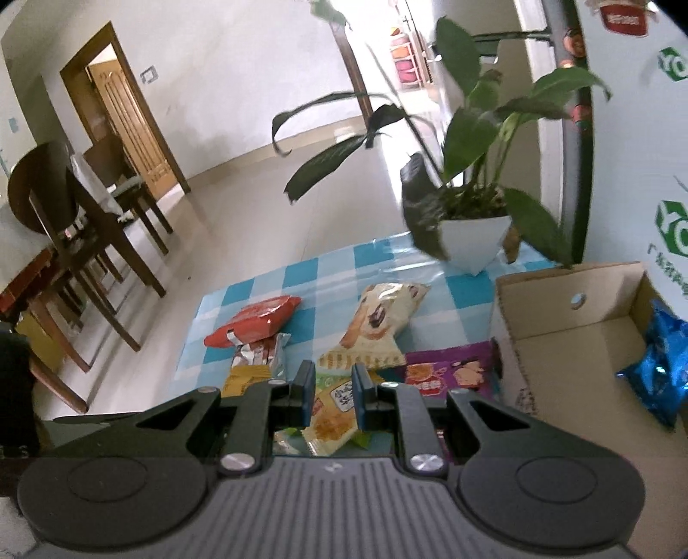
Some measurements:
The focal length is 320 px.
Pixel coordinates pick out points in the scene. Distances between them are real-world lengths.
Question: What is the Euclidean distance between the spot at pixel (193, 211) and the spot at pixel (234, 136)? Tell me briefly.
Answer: Estimated: 0.80 meters.

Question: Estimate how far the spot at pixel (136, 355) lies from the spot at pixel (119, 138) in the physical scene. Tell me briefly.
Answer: 1.40 meters or so.

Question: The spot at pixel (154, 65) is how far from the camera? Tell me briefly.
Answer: 1.85 meters.

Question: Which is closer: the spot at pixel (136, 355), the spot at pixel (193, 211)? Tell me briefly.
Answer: The spot at pixel (136, 355), I think.

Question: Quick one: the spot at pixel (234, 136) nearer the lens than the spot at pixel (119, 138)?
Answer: no

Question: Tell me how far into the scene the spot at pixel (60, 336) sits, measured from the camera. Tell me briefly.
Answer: The spot at pixel (60, 336) sits about 0.93 meters away.

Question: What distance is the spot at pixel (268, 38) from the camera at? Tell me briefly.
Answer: Around 1.78 meters.

